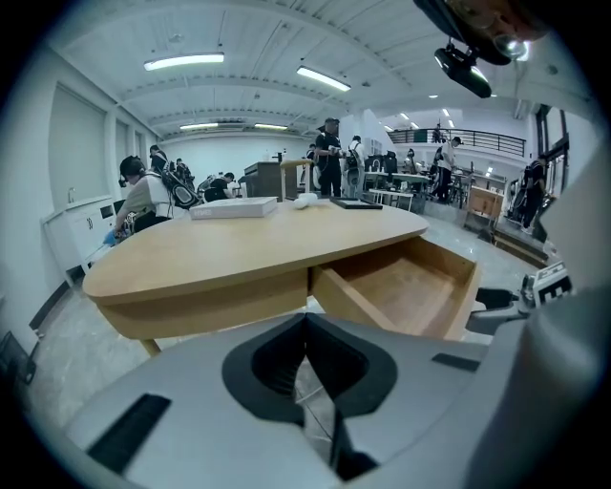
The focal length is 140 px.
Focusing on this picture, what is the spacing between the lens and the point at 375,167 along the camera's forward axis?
10.373 feet

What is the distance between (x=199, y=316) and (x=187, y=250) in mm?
110

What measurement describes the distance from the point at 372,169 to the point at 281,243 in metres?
3.991

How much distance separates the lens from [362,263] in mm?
347

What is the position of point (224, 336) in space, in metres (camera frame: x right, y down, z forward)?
(-0.048, 0.056, 0.072)

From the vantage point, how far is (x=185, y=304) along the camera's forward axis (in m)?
0.167

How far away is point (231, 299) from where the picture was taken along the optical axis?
0.196m

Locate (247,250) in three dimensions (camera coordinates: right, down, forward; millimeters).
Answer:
(-83, 10, 206)

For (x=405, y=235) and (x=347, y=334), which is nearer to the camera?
(x=347, y=334)

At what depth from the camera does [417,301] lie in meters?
0.247

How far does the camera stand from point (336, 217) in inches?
14.74

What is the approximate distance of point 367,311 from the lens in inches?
5.89

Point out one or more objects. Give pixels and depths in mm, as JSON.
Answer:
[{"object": "drawer", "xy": [406, 286], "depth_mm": 284}, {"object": "coffee table", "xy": [221, 253], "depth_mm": 197}, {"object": "flat white box", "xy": [235, 206], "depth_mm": 376}]

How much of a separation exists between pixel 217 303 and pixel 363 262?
0.327 metres

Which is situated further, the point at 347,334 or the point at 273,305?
the point at 273,305

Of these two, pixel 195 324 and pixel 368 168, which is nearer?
pixel 195 324

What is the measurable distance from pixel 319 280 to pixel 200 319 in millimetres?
204

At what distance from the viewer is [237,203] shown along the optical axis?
1.286 ft
